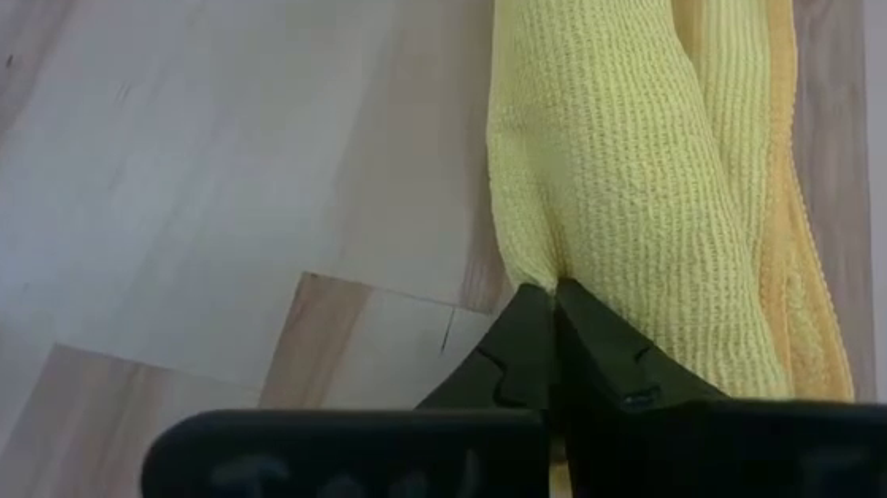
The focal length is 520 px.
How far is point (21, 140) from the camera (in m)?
0.10
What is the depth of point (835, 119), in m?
0.12
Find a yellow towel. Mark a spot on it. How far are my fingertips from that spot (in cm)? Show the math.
Where the fingertips would meet: at (541, 302), depth ≈ 10.9 cm
Yellow towel: at (649, 199), depth ≈ 9.4 cm
Forward = object depth - fingertip depth = 9.4 - 10.9 = -1.5 cm
Right of the fingertips ≈ 1.8 cm
Down from the fingertips ≈ -2.1 cm
Total distance = √(forward² + right² + down²) = √((-1.5)² + 1.8² + (-2.1)²) = 3.1 cm
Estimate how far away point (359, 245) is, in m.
0.10
